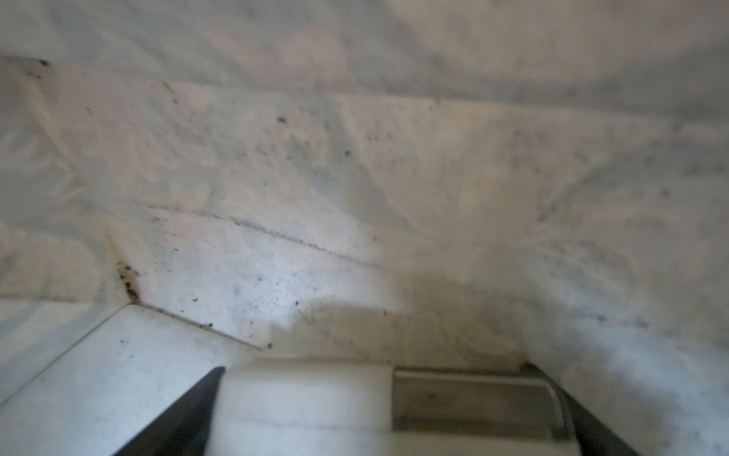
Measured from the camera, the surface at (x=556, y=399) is 2.9 in away.
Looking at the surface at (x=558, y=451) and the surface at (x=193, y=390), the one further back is the surface at (x=193, y=390).
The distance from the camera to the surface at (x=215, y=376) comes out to 3.6 in.
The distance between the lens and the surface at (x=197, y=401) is 3.2 in.
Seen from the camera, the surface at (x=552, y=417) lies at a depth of 2.6 in.
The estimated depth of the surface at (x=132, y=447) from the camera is 2.6 in.
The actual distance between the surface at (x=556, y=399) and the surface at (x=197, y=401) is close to 3.6 in.
